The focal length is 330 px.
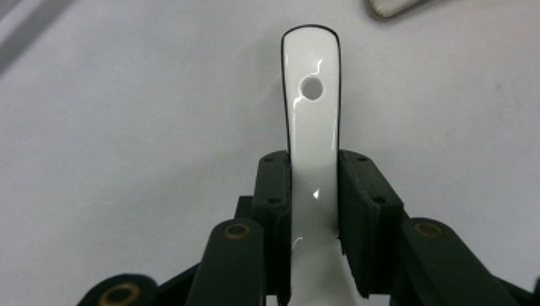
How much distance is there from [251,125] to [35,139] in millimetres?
76

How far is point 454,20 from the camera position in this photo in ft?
0.386

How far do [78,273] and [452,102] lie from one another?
5.77 inches

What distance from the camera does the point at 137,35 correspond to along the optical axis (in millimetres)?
119

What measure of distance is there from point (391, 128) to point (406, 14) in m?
0.042

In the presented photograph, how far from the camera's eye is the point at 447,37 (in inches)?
4.63

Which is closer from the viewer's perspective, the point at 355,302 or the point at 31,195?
the point at 355,302

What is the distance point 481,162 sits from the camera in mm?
116

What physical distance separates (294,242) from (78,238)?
7.9cm

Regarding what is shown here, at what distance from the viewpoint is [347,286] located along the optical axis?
84 millimetres

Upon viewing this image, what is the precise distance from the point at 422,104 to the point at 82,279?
0.135 metres

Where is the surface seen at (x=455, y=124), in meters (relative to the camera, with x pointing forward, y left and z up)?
(0.117, -0.068, 0.011)

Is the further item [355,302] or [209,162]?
[209,162]

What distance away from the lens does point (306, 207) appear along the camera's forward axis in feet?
0.287

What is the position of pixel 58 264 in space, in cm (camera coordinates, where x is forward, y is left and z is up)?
(11.8, 7.4, -3.9)

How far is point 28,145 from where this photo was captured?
0.390 feet

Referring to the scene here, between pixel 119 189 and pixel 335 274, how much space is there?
3.14 inches

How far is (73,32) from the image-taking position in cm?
12.0

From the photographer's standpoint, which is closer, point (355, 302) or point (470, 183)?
point (355, 302)

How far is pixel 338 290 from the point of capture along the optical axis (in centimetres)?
8.4

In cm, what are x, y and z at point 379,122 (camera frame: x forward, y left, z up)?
(11.7, -4.0, 1.1)
